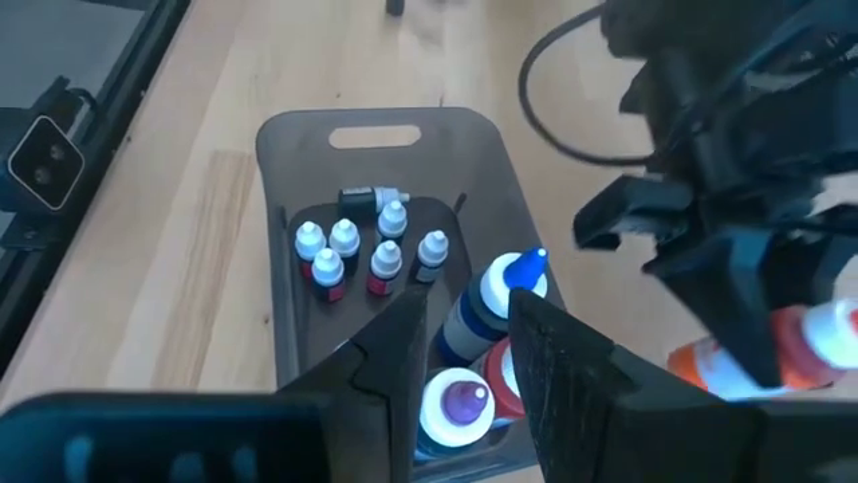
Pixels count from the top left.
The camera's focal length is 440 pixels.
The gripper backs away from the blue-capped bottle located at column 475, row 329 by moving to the left.
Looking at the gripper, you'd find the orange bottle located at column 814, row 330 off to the right in this shot.
